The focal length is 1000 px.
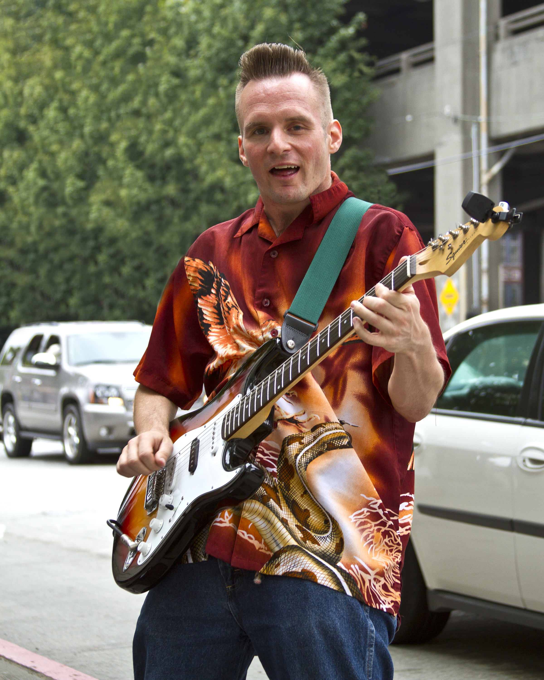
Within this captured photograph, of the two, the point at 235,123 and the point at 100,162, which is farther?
the point at 100,162

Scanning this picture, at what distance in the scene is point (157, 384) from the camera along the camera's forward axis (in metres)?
2.46

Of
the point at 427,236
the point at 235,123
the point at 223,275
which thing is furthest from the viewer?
the point at 427,236

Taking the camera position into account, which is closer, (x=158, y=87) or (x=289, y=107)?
(x=289, y=107)

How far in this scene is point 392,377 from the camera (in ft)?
6.26

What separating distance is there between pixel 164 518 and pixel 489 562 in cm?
249

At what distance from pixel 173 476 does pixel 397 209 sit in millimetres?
895

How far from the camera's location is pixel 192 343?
246 cm

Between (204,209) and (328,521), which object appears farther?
(204,209)

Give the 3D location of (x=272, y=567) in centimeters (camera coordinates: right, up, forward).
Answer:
(0, -46, 201)

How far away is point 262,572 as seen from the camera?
79.5 inches

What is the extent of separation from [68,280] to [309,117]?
3152 cm

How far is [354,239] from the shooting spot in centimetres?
211

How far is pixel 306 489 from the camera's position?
2.01 metres

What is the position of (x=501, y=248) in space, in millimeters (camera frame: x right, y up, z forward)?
(6327, 2520, 27531)

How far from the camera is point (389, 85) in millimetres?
24969

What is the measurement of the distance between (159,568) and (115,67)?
1164 inches

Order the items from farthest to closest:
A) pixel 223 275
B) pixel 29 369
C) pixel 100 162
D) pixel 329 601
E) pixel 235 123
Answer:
1. pixel 100 162
2. pixel 235 123
3. pixel 29 369
4. pixel 223 275
5. pixel 329 601

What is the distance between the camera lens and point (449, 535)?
14.8ft

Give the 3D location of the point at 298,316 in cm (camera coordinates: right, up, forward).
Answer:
(6, 5, 207)

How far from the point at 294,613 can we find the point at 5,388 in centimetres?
1461

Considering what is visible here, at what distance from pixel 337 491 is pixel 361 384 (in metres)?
0.23

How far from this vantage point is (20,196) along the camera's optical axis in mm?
32844
